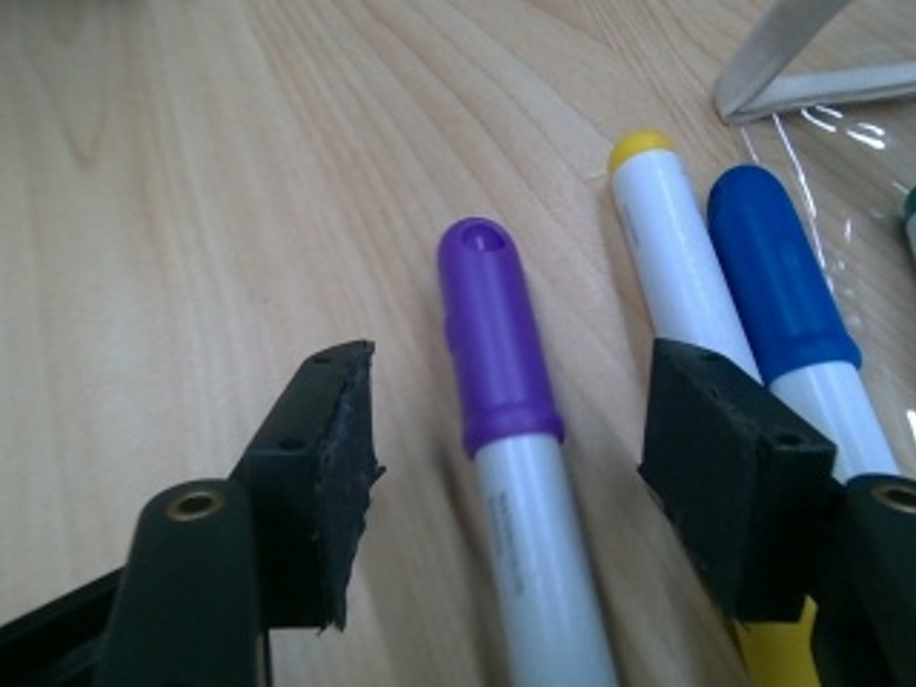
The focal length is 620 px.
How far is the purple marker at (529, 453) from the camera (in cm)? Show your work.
Real size ≈ 1.3 cm
Edges: (480, 464), (559, 447)
Size in the image = √((559 − 480)² + (464 − 447)²) = 81 px
Depth = focal length × real size ÷ size in the image = 620 × 1.3 ÷ 81 = 10.0 cm
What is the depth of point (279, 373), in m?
0.122
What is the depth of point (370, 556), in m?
0.106
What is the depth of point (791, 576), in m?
0.068
